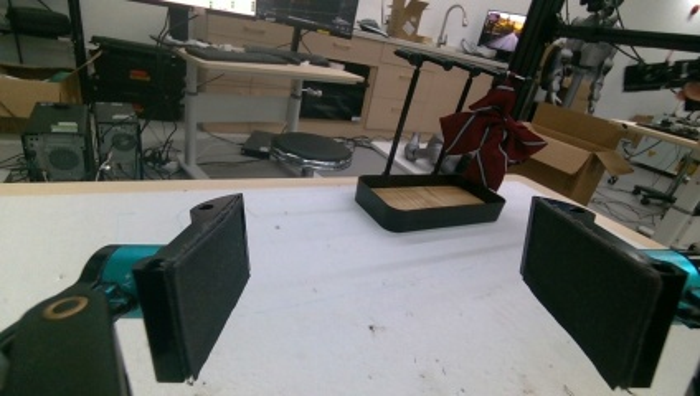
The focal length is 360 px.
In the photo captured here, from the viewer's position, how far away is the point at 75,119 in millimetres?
1347

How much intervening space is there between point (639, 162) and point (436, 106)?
234.3cm

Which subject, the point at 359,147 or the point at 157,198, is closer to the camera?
the point at 157,198

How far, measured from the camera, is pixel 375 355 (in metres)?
0.250

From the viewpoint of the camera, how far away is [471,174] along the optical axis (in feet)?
1.790

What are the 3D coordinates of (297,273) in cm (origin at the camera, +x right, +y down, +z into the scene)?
(-4.5, 6.8, 32.1)

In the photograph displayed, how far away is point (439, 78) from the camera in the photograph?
3005 mm

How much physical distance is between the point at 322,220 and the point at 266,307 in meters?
0.167

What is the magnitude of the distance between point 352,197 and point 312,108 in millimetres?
2472

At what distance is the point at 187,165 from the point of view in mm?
1824

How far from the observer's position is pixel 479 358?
268 millimetres

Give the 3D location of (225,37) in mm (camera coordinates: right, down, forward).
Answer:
(-740, -964, 2139)

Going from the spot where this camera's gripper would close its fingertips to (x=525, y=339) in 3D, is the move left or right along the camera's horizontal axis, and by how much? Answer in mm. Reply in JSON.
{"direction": "right", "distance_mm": 140}

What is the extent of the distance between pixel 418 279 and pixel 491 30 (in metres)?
3.586

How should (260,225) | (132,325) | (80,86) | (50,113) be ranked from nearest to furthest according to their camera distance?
(132,325) → (260,225) → (50,113) → (80,86)

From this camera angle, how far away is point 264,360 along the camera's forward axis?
0.747 ft

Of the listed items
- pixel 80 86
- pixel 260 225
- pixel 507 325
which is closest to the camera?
pixel 507 325

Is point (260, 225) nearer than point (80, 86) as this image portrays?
Yes

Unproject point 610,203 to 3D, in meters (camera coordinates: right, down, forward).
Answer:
(2.125, 0.053, 2.878)

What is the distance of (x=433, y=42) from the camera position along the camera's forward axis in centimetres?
313.2

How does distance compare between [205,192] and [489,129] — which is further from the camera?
[489,129]

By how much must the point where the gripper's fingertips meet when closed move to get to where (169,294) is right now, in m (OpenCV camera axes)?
(-0.042, 0.010, -0.050)

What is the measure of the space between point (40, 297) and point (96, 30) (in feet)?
9.274

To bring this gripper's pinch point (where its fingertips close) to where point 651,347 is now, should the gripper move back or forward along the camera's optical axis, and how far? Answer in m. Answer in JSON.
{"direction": "back", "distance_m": 0.047}

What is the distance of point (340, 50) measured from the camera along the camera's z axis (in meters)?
2.674

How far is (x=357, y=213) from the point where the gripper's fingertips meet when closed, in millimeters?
351

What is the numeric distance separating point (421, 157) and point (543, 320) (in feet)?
8.505
